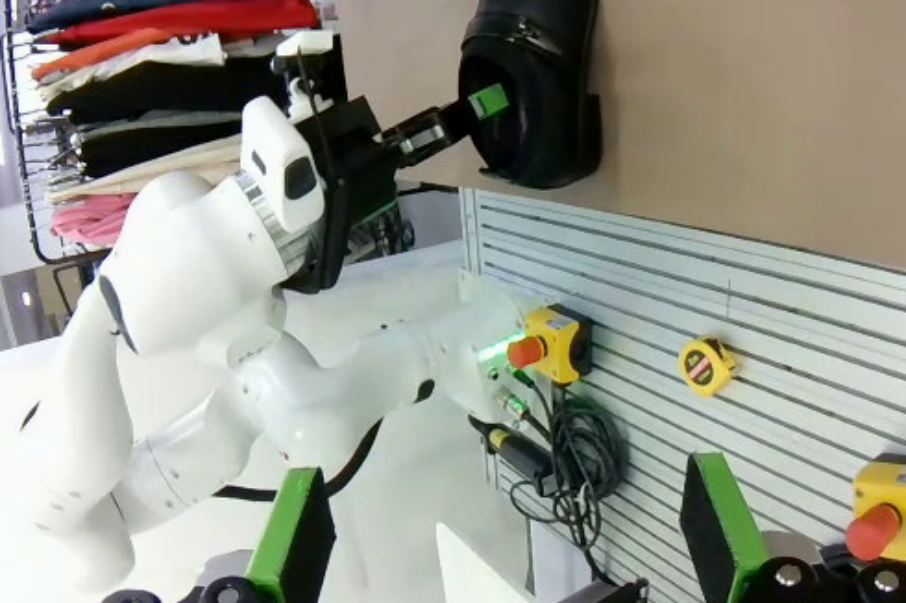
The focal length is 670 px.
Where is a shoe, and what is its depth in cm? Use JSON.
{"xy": [529, 30], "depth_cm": 50.5}
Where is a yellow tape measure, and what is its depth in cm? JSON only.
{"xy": [707, 363], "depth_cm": 68.0}
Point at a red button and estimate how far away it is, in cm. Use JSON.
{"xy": [871, 533], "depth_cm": 45.1}
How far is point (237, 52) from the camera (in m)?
1.681
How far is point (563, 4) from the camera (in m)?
0.505
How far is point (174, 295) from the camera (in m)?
0.427
